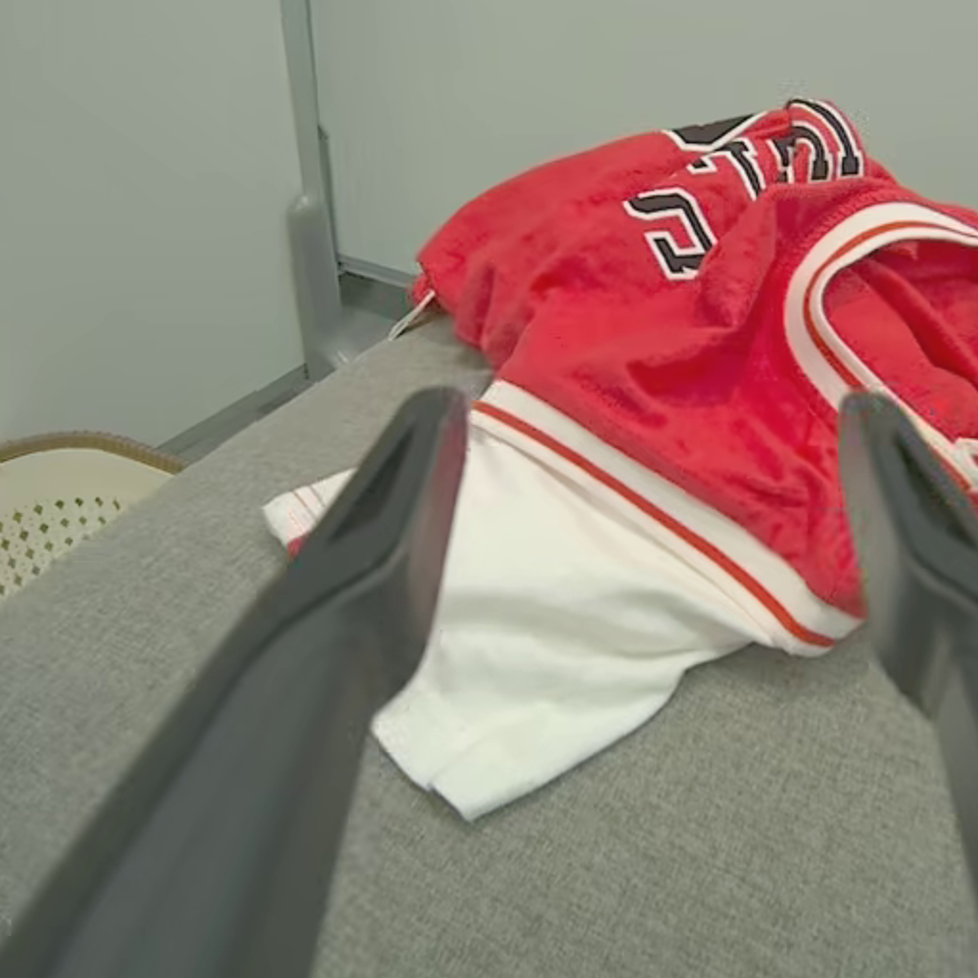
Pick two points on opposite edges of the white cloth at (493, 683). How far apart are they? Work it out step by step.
Real size ≈ 8.5 cm
Edge pixels: (415, 783), (622, 519)
Size in the image = √((622 - 415)² + (783 - 519)²) = 335 px
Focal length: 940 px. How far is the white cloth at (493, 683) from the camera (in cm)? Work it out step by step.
Distance from the camera = focal length × real size / size in the image = 940 × 8.5 / 335 = 23.9 cm
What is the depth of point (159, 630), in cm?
26.5
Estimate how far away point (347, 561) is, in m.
0.078
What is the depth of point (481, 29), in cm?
91.6
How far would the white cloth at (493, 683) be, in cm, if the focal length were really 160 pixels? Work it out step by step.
Distance from the camera = focal length × real size / size in the image = 160 × 8.5 / 335 = 4.1 cm
